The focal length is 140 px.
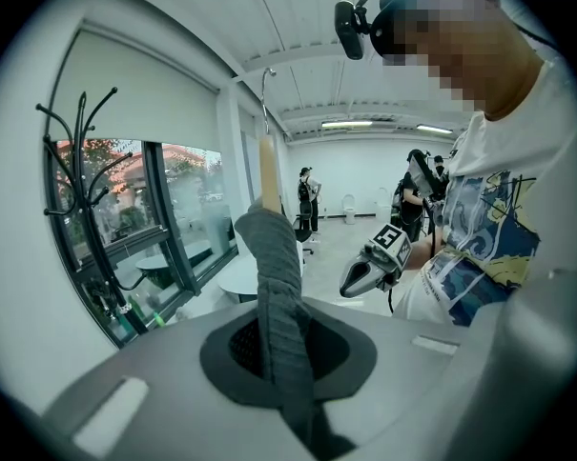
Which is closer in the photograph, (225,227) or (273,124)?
(225,227)

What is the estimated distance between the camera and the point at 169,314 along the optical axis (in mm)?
841

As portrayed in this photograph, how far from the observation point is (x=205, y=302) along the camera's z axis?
3.448 feet

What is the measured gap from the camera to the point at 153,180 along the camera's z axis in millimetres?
765

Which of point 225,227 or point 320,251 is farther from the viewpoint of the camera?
point 320,251

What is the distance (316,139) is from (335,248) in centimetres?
293.5

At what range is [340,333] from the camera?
59mm

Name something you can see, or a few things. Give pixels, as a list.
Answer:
- coat rack (86,225)

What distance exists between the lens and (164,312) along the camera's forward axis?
842 mm

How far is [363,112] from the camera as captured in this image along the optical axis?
7.591 ft

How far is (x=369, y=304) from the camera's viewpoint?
1.363m

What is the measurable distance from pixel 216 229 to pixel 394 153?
469.8 centimetres

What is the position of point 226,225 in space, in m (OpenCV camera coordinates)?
(-0.825, -0.070, 1.817)

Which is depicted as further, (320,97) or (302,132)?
(302,132)

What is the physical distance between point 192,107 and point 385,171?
175.83 inches

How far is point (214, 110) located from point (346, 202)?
363.8cm

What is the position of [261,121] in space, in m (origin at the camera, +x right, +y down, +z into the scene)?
(-0.445, -1.878, 2.087)

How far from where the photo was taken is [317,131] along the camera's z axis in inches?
139.01
